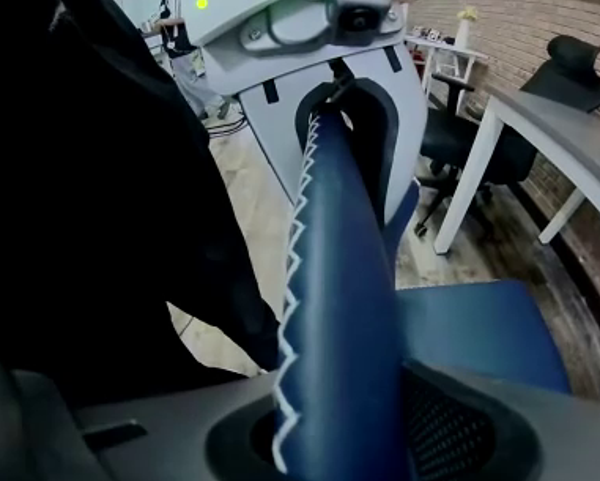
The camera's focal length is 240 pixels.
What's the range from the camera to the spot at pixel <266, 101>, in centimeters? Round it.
12 centimeters
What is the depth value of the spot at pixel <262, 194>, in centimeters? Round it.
140 centimeters
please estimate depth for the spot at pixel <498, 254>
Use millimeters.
887 millimeters
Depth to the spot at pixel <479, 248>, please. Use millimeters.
932 millimeters
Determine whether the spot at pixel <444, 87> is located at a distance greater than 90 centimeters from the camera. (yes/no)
yes
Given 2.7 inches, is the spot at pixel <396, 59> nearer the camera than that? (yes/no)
no
